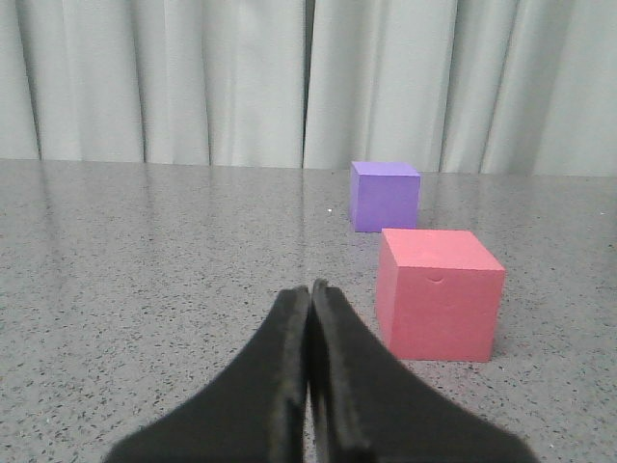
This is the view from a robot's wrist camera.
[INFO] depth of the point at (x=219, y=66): 0.694 m
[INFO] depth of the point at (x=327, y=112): 0.705 m
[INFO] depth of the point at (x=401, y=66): 0.683 m
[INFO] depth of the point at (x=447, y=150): 0.732 m
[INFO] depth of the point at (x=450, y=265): 0.262 m
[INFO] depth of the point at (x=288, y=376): 0.076 m
